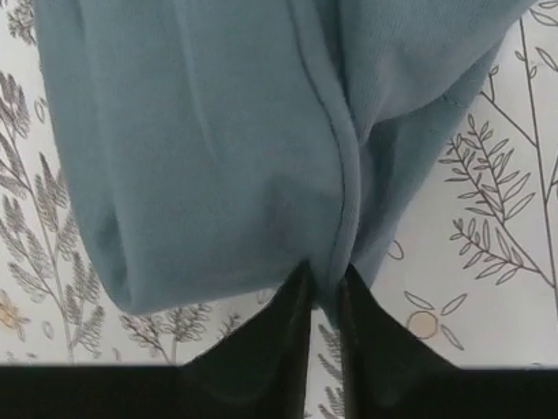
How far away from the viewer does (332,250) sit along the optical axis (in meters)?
0.145

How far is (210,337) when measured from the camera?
0.588 ft

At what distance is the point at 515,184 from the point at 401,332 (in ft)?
0.216

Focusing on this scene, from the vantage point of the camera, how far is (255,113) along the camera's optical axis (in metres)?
0.142

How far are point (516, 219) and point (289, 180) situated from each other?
62 mm

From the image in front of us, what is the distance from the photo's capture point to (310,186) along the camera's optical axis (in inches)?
5.61

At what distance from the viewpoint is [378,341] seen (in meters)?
0.089

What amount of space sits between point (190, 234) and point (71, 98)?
0.053 metres

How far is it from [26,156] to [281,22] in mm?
97

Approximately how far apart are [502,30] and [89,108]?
0.115 metres

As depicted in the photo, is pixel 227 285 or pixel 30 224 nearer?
pixel 227 285

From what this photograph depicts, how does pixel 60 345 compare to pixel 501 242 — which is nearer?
pixel 501 242

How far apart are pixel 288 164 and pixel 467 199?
0.049 m

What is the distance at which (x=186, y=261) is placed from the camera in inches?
6.17

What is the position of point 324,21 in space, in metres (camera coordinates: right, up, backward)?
(0.011, 0.047, -0.133)

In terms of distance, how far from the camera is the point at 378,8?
0.414 feet

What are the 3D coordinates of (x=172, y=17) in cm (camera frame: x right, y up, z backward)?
(-2.8, 5.0, -14.2)

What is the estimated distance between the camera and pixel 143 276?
160mm

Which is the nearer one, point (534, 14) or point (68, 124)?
point (534, 14)

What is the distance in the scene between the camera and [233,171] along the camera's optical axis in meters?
0.147

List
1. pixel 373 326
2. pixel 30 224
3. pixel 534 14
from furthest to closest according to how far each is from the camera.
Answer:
pixel 30 224 > pixel 534 14 > pixel 373 326

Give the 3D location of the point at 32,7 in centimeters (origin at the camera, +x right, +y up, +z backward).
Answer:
(-7.2, 5.9, -16.3)

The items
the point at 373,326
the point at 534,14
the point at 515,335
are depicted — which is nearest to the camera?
the point at 373,326
